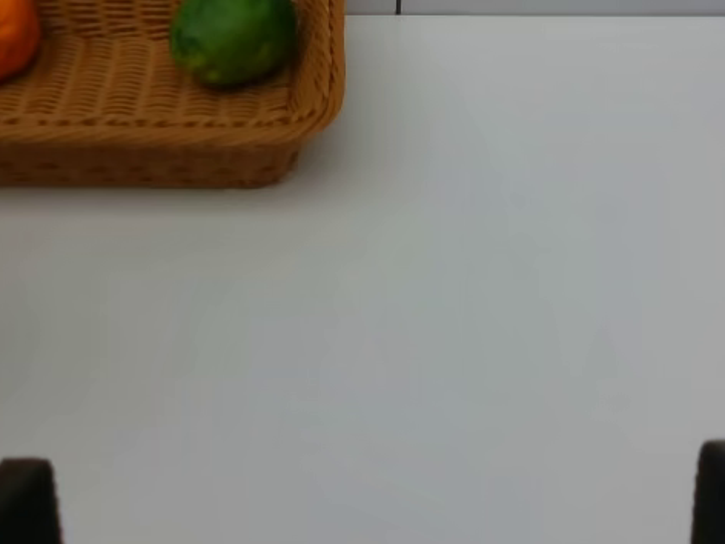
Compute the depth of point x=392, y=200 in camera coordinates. 22.5 inches
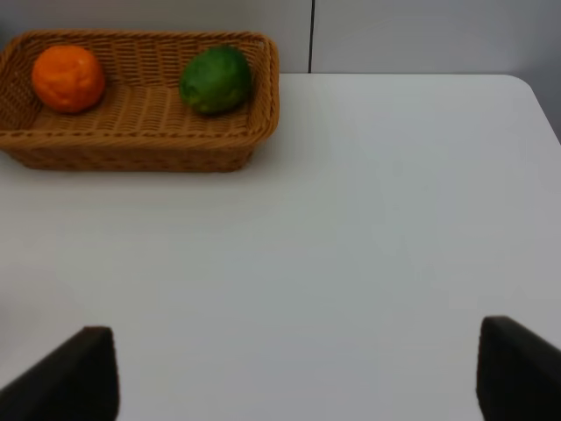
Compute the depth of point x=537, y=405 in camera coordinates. 3.9 inches
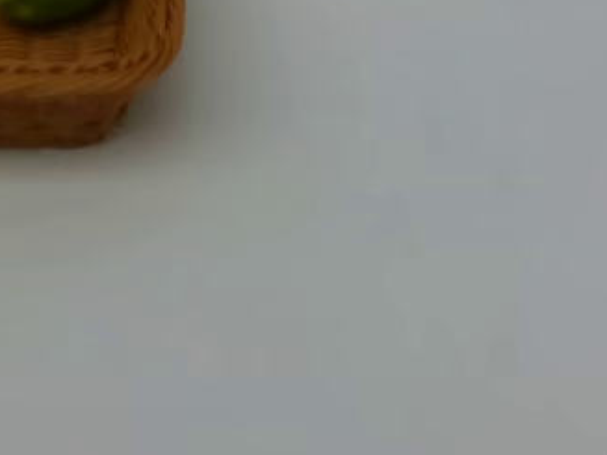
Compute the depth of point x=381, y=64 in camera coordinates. 25.2 inches
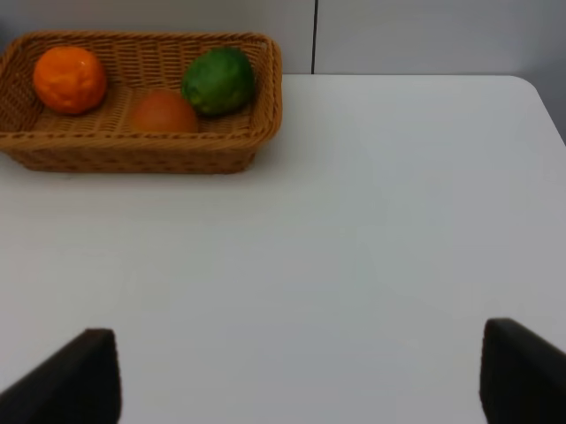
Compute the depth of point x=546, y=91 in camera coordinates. 29.4 inches
